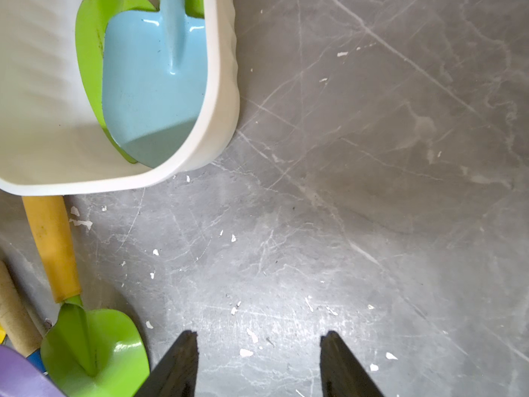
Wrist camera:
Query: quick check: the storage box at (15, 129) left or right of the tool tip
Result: left
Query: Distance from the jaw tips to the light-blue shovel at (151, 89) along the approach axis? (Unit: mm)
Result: 112 mm
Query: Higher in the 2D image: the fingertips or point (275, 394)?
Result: the fingertips
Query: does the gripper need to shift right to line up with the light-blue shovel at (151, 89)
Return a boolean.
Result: false
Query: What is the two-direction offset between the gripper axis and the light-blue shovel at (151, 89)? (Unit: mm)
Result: left: 67 mm, up: 74 mm
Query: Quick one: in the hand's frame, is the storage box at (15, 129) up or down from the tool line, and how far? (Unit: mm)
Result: up: 52 mm
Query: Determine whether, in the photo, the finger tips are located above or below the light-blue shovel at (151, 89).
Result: below
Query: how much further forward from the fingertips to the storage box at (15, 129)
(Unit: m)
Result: 0.103 m
